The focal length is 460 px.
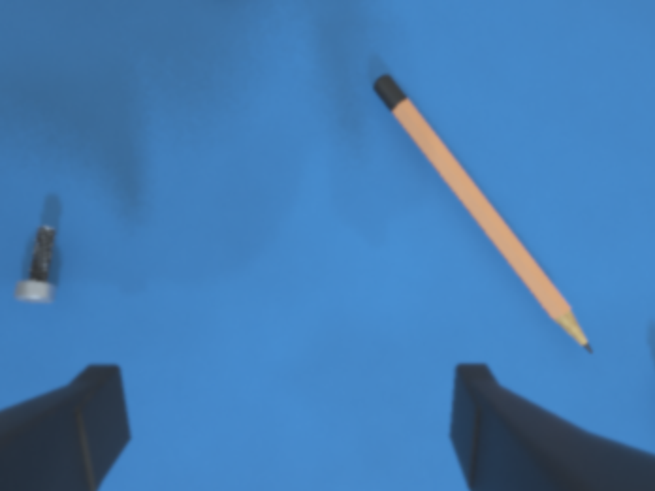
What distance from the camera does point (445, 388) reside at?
149mm

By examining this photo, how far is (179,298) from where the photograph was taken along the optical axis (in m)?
0.14

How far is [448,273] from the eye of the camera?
162 mm

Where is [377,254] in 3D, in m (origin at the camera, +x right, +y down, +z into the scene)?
(0.017, 0.004, 0.159)

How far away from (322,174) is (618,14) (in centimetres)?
17.3

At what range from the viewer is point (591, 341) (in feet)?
0.54

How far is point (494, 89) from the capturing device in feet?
0.62

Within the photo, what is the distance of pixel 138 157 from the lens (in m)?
0.15

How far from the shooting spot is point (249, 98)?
16.6cm

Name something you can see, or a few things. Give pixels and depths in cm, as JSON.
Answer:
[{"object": "pencil", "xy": [479, 205], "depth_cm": 16.4}, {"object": "bolt", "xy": [38, 269], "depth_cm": 13.0}]

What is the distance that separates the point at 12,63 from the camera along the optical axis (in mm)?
153

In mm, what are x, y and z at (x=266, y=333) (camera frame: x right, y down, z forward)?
(-19, 28, 143)
